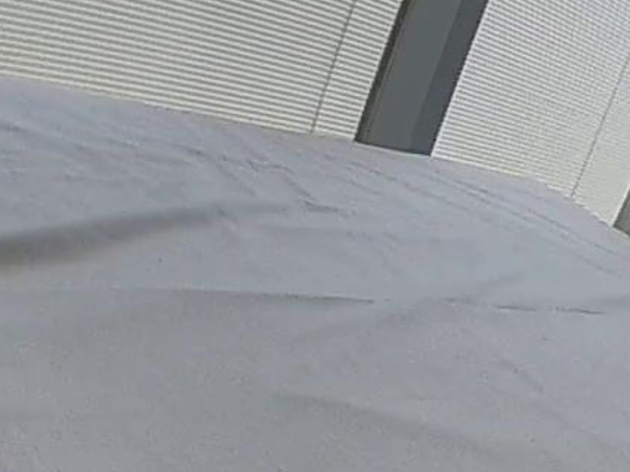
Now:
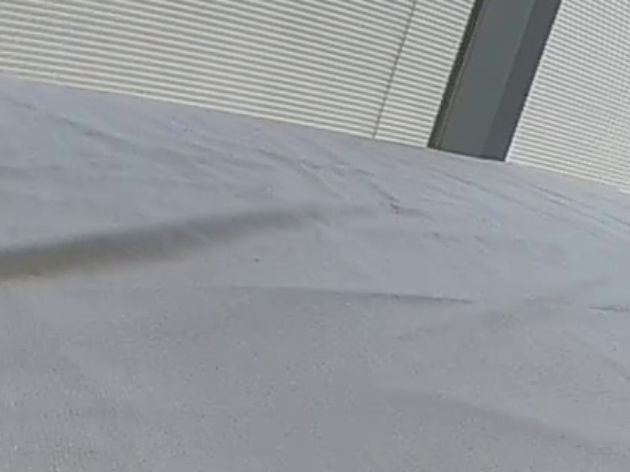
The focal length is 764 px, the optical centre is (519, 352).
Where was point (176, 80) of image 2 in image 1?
[101, 71]
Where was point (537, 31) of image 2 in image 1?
[465, 26]
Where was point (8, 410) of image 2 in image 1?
out of view
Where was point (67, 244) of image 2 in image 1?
out of view
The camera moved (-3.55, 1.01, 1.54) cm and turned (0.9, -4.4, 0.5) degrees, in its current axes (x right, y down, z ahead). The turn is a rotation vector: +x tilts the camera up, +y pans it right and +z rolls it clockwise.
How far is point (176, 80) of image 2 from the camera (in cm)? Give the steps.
Match in image 1: (101, 71)
Lens distortion: too large to triangulate
Depth by eye ≈ 116.3 cm
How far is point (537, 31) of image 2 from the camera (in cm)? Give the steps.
Match in image 1: (465, 26)
Lens distortion: too large to triangulate
Depth by eye ≈ 142.4 cm
